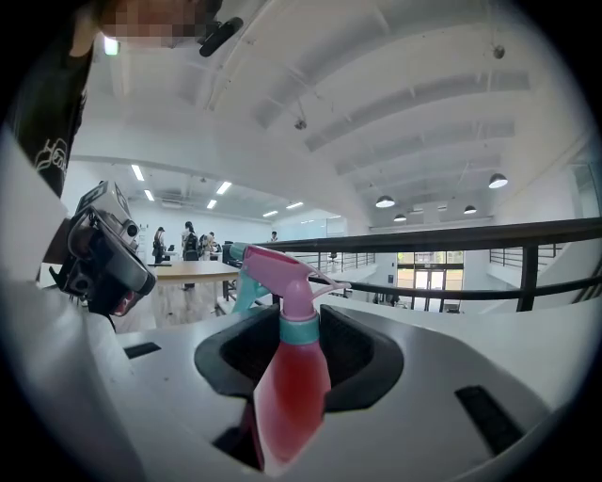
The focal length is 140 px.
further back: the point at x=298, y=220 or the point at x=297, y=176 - the point at x=298, y=220
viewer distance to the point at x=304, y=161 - 3.8 m
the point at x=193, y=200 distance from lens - 6.1 m
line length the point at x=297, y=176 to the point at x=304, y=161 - 0.6 m
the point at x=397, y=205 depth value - 6.1 m
